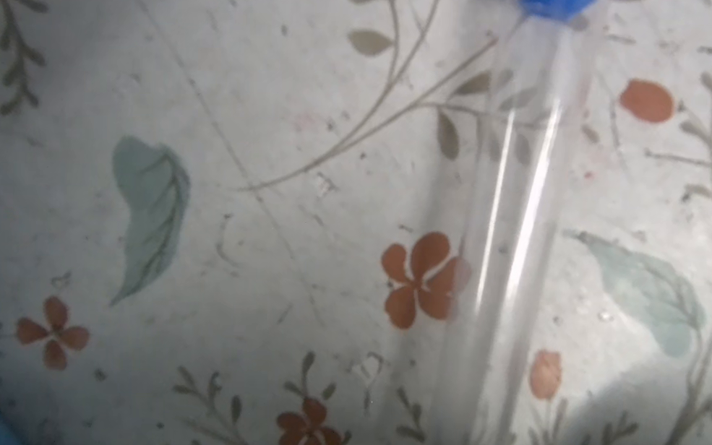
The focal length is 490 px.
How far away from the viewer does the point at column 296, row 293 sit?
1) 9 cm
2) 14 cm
1
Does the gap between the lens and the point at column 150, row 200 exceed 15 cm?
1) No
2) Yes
1
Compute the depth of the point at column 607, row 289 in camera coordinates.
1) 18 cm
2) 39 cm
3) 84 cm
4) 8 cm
4
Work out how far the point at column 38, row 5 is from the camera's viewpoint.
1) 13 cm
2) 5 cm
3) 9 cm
3
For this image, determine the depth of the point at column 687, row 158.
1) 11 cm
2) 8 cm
2
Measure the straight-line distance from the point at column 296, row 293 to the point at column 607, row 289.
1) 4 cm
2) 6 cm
2
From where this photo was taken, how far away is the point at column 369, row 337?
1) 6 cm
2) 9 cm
2
